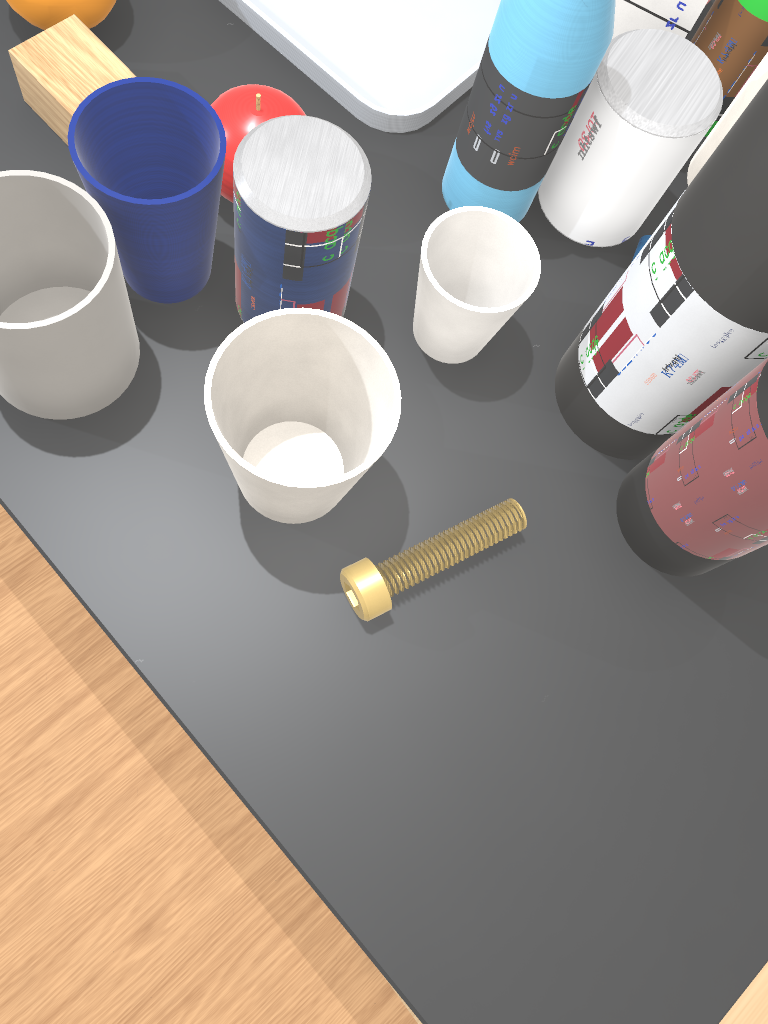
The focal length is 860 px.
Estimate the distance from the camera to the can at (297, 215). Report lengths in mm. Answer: About 400 mm
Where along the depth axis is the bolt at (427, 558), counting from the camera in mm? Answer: About 463 mm
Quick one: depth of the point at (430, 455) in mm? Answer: About 507 mm
